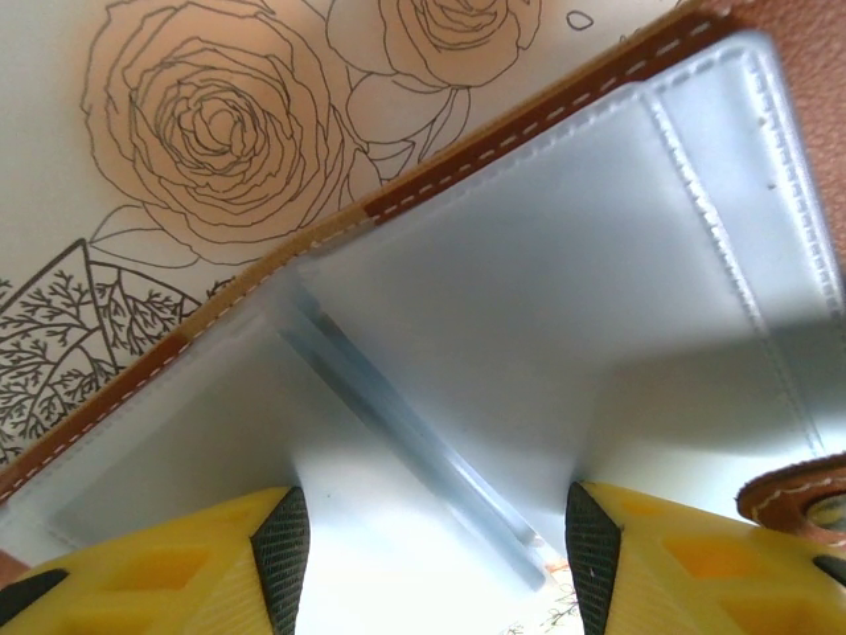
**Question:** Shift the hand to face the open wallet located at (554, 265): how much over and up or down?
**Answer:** Right by 16 millimeters, up by 47 millimeters.

